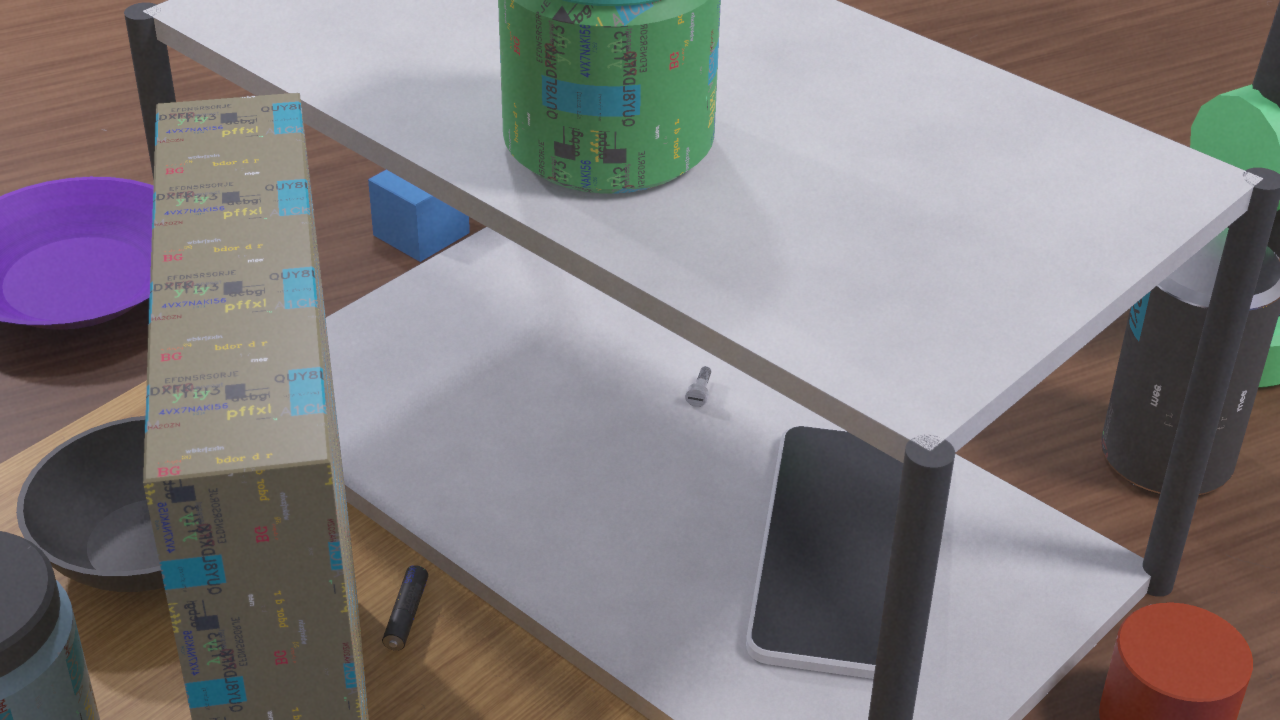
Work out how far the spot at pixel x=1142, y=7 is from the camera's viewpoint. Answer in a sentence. The camera sees the spot at pixel x=1142, y=7 at a depth of 1310 mm.
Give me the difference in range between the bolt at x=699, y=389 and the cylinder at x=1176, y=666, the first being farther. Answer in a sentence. The camera's distance to the bolt at x=699, y=389 is greater than its distance to the cylinder at x=1176, y=666 by 173 mm.
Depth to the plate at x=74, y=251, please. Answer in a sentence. From the viewpoint of this photo, the plate at x=74, y=251 is 1053 mm away.
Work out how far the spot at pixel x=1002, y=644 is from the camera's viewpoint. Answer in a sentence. The distance between the lens and the spot at pixel x=1002, y=644 is 818 mm.
